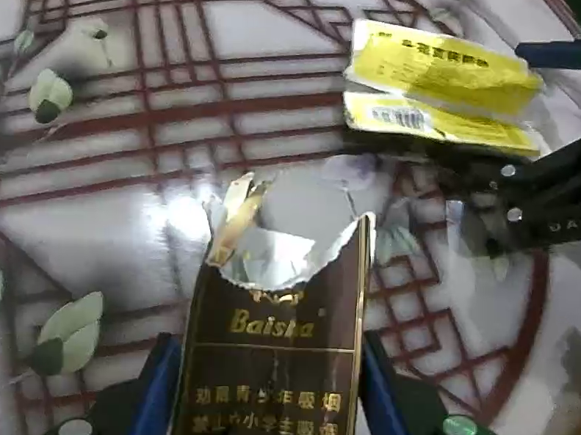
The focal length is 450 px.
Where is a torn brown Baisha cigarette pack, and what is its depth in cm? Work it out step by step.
Pixel: (272, 378)
Opposite edges: (187, 329), (360, 354)
Apparent size = sqrt((360 - 187)^2 + (354 - 329)^2) = 175 px
Physical size ≈ 4.4 cm
Depth = focal length * physical size / apparent size = 450 * 4.4 / 175 = 11.3 cm
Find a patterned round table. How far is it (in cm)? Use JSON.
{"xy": [125, 78], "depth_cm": 23.8}
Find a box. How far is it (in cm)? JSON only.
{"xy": [441, 92], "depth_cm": 24.4}
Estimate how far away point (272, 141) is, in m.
0.232
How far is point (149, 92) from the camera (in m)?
0.235
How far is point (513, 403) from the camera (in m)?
0.188
